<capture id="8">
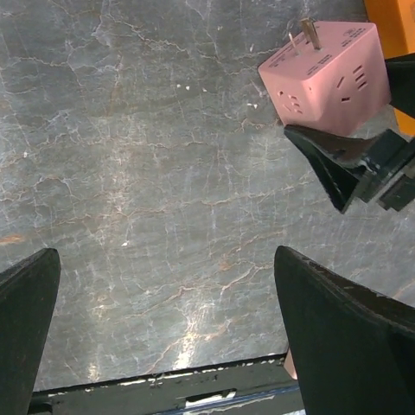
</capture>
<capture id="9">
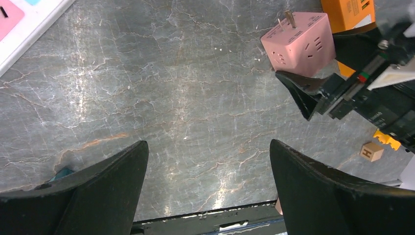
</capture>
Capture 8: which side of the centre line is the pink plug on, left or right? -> right
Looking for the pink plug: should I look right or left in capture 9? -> right
